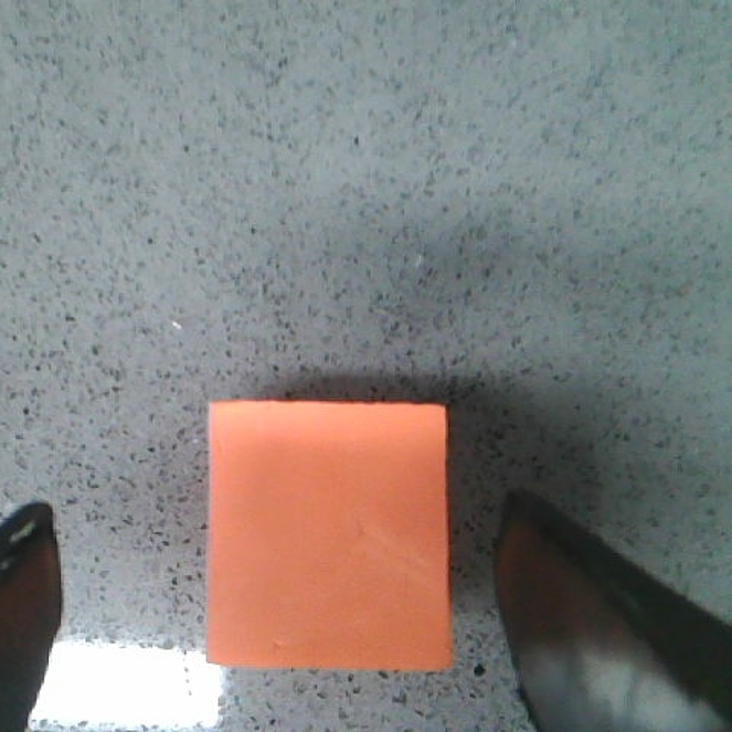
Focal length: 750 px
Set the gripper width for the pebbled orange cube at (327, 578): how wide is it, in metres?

Around 0.056 metres

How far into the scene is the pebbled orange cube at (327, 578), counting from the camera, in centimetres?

Around 17.7 centimetres

